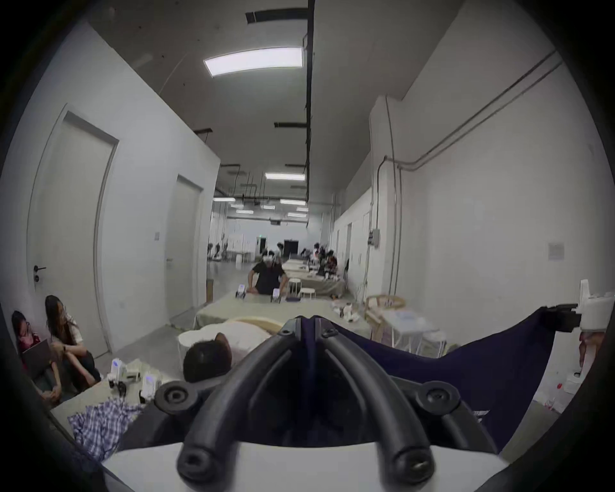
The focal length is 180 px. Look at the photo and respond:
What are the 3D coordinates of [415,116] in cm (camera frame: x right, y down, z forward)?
(236.3, -284.3, 286.1)

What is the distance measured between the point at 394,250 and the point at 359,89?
12.846ft

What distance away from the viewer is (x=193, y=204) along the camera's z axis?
280.0 cm

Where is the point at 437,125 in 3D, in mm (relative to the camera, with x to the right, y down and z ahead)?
(2316, -2170, 2247)

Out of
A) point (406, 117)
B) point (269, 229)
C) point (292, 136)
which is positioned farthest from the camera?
point (269, 229)

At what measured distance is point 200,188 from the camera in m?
2.882

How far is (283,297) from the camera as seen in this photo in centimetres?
288.0

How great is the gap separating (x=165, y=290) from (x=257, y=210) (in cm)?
573.7

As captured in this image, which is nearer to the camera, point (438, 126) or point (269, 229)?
point (438, 126)

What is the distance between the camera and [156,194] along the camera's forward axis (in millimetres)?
1780

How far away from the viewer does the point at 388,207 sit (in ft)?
11.173

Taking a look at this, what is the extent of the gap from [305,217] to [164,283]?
222.54 inches

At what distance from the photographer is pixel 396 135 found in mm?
3358

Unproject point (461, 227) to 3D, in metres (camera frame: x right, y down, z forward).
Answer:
(2.179, -0.271, 1.984)

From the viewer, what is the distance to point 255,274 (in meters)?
3.441

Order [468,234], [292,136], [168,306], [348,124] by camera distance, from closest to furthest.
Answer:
[468,234], [168,306], [348,124], [292,136]

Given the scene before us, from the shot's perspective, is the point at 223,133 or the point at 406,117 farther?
the point at 223,133

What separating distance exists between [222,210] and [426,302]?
301.41 inches

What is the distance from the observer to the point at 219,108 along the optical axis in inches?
149.83

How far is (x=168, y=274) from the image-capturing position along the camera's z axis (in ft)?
7.253

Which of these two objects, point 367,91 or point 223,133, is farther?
point 223,133

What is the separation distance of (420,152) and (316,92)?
9.385ft

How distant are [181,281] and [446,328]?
430.7 centimetres
